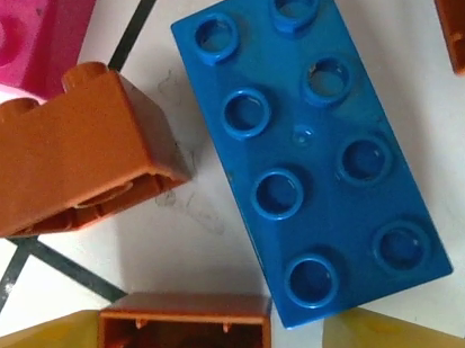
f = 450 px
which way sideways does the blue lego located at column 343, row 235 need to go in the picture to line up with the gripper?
left
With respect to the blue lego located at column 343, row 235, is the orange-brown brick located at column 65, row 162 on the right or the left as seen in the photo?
left
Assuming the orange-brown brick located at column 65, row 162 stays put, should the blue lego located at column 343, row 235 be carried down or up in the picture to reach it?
up
